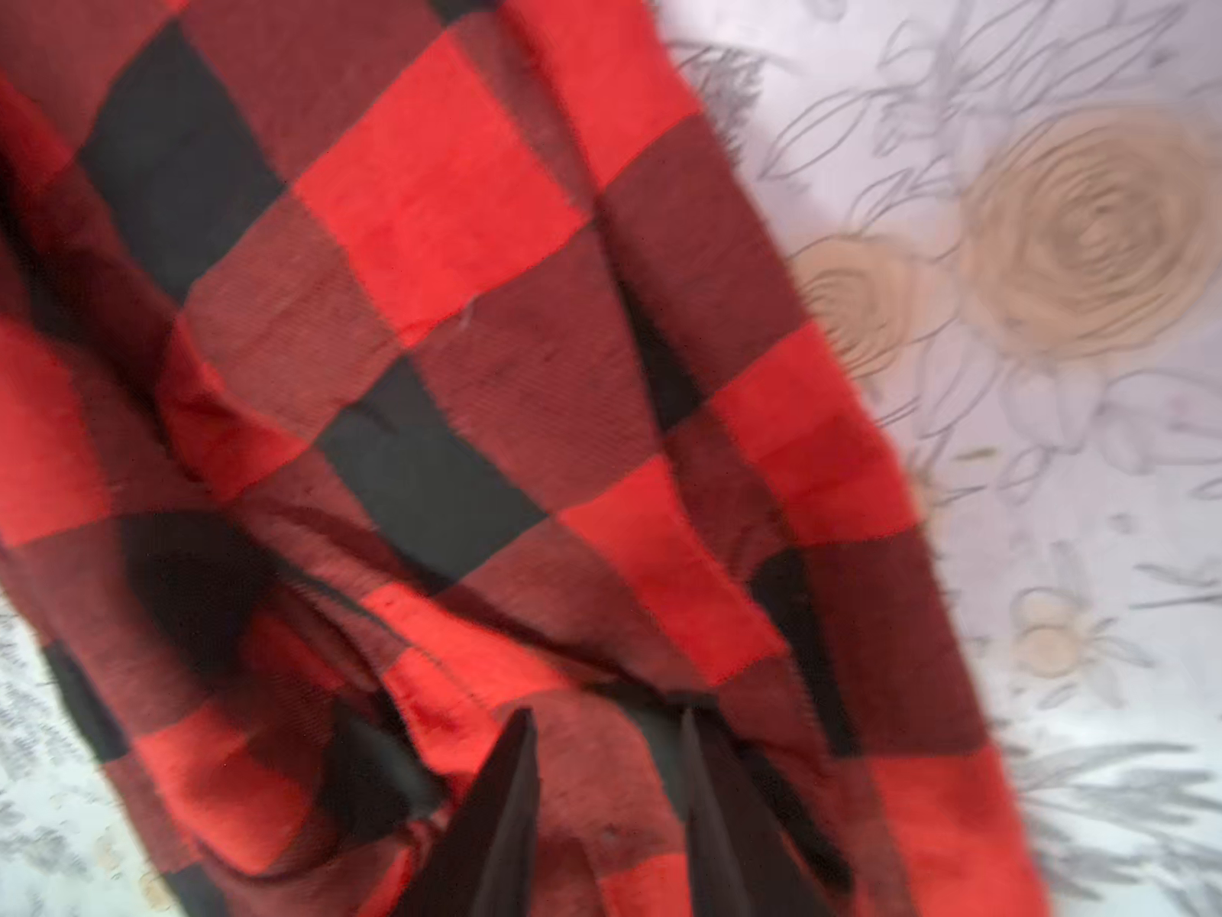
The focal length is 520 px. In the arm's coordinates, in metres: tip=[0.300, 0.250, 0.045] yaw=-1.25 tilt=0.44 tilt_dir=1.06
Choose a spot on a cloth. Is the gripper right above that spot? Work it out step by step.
Cloth: at (391, 431)
Going straight down, the gripper lands at: (631, 679)
Error right in the picture: about -0.050 m
Error up in the picture: about 0.051 m
Picture right, in the arm's axes = (cos(yaw), sin(yaw)) = (cos(-1.25), sin(-1.25)) = (0.315, -0.949)
Picture up, in the arm's axes = (-sin(yaw), cos(yaw)) = (0.949, 0.315)
Move = error right * picture right + error up * picture up = -0.050 * (0.315, -0.949) + 0.051 * (0.949, 0.315) = (0.033, 0.064) m
Target = tip + move = (0.300, 0.250) + (0.033, 0.064) = (0.333, 0.314) m
Length of the move = sqrt(0.033^2 + 0.064^2) = 0.072 m
Lined up (within 0.02 m)? 0.072 >= 0.02, so no
